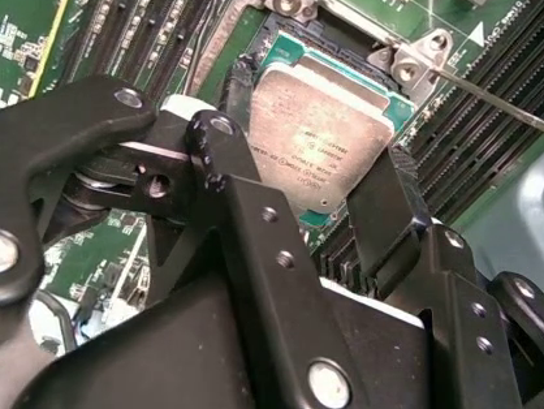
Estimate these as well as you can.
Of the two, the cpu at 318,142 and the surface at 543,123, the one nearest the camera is the surface at 543,123.
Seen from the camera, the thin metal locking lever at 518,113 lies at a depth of one hundred twenty-seven millimetres.
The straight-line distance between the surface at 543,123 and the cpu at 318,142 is fifty-seven millimetres.
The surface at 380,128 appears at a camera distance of one hundred forty-two millimetres.
